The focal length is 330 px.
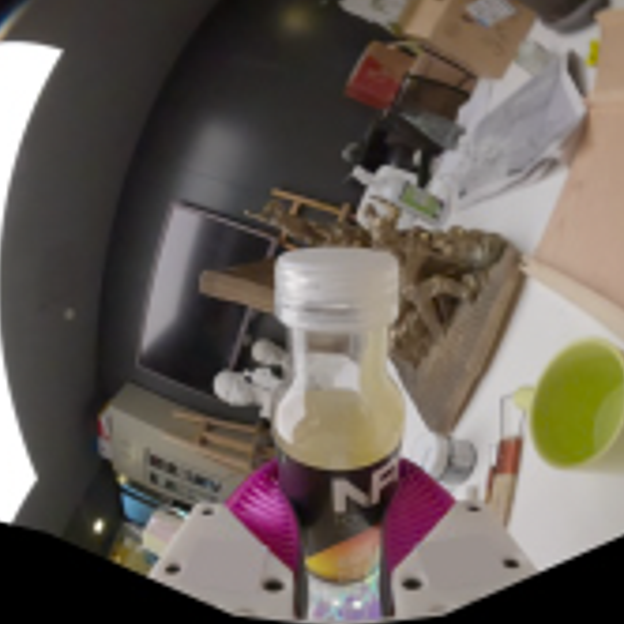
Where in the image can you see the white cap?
[332, 280]

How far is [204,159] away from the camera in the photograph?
227.8cm

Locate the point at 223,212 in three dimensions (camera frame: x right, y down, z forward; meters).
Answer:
(-0.688, -0.768, 2.392)

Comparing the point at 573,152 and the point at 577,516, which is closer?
the point at 577,516

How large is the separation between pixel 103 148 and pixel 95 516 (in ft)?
14.125

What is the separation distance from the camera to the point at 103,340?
2.859 m

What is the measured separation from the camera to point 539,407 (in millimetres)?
165

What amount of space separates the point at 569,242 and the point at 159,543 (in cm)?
204.8

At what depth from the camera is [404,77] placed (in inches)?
62.09

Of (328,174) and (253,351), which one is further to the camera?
(253,351)

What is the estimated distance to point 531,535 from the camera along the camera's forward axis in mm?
181

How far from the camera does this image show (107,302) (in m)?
2.727

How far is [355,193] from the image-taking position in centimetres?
227.5

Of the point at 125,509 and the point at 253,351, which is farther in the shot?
the point at 125,509

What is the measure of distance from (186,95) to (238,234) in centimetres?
135.8

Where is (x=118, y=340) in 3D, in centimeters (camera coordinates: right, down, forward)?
(-193.0, 25.0, 283.7)

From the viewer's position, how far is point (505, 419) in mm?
291

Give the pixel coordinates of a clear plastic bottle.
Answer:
(336, 381)

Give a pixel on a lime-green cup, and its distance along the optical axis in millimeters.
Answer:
(584, 404), 166 millimeters

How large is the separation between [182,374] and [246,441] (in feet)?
2.735
